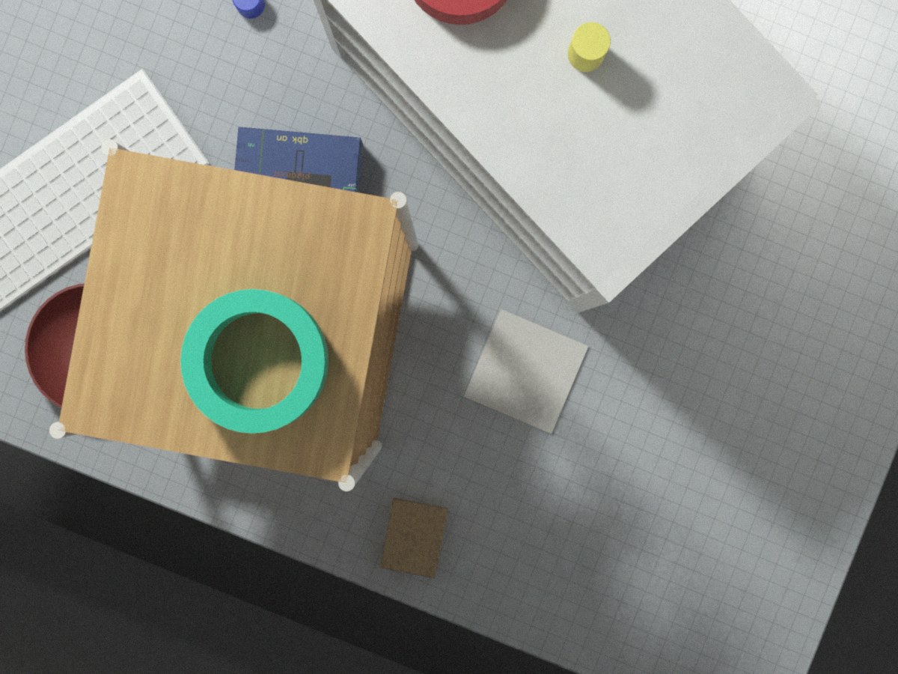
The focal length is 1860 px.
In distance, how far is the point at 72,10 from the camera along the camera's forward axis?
2096 mm

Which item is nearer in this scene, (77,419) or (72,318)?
(77,419)

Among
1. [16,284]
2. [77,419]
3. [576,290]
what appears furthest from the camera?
[16,284]

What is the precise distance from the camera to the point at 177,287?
4.864ft

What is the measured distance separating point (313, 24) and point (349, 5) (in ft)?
1.384

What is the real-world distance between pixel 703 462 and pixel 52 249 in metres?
0.766

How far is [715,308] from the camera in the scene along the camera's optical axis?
209.3cm

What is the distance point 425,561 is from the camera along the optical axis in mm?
2069

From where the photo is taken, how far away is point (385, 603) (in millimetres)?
3007

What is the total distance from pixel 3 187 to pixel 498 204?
0.565 m

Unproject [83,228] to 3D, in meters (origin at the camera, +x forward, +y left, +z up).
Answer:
(2.077, 0.408, 0.121)

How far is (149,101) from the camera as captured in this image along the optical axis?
2.078 meters

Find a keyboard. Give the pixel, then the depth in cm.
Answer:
(72, 181), 207.7 cm

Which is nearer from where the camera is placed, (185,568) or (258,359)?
(258,359)

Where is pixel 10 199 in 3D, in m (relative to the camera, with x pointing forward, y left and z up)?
(2.077, 0.489, 0.153)

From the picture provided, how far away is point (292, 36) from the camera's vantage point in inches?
82.52

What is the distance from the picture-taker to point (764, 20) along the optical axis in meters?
2.097

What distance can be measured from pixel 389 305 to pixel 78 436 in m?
0.496
